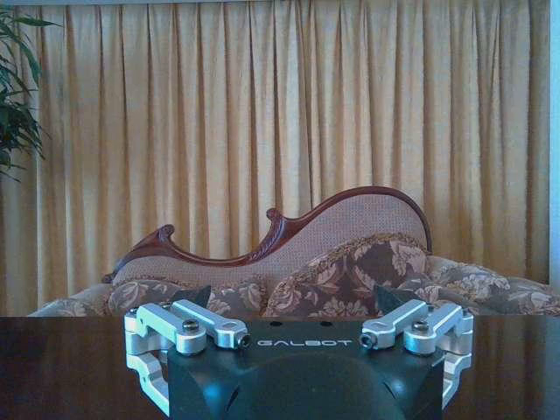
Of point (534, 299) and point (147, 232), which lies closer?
point (534, 299)

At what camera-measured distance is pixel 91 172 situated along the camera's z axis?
232.7cm

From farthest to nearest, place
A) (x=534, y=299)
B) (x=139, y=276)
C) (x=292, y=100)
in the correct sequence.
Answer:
(x=292, y=100) → (x=139, y=276) → (x=534, y=299)

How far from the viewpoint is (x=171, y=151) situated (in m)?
2.30

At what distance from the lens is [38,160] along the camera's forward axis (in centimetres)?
231.0

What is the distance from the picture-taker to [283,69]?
7.396 ft

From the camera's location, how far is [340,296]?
57.23 inches

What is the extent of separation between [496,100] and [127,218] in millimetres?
2635

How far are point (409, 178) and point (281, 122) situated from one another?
0.94 meters

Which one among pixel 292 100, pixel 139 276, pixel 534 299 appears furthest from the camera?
pixel 292 100

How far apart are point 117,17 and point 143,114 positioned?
672mm

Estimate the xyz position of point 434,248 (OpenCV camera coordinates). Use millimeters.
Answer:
(1059, 241, 2290)

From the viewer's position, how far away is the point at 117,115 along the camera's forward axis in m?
2.31

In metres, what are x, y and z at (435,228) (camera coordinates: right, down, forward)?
(1.064, 0.111, 2.288)

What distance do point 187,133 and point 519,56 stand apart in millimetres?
2269

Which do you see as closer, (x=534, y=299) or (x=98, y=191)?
(x=534, y=299)

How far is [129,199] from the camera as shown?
7.653 ft

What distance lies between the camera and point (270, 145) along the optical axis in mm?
2261

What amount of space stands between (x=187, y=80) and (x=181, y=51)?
207 mm

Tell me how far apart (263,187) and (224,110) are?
0.58m

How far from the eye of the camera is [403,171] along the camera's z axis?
231.2 centimetres

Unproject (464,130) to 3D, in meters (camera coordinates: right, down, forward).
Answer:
(1.258, -0.547, 2.282)
